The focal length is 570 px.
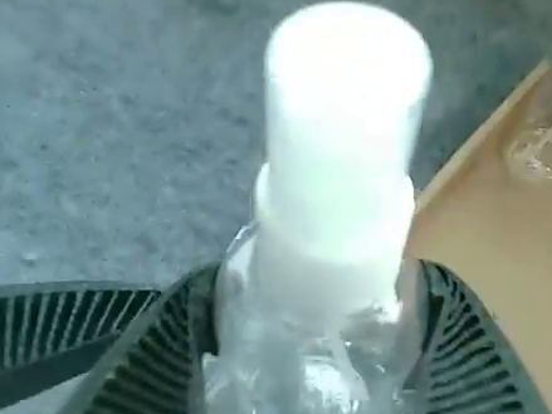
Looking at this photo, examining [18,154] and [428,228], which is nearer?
[428,228]

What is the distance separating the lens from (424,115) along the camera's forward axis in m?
0.32

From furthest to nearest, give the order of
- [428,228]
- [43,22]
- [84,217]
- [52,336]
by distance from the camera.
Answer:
[43,22], [84,217], [428,228], [52,336]

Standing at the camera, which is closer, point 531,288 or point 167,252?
point 531,288

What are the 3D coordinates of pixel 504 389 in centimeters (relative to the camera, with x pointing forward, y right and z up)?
(8.7, 3.6, -2.9)

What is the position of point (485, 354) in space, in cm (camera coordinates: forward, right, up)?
(9.5, 3.6, -2.5)

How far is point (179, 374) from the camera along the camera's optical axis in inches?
3.79

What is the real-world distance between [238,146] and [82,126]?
0.09m

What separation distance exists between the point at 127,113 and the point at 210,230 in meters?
0.09

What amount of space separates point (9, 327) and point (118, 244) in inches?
7.13

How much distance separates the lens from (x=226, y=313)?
0.11 m

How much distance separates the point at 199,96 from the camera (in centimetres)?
34.0

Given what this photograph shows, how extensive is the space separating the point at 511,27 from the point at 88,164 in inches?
10.46

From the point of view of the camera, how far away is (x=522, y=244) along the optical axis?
29.2cm

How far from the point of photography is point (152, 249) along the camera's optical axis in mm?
313

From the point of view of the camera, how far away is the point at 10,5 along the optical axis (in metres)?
0.37

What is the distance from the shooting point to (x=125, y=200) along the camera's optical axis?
32.3cm

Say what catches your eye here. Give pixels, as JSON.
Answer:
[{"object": "bottle", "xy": [311, 363]}]
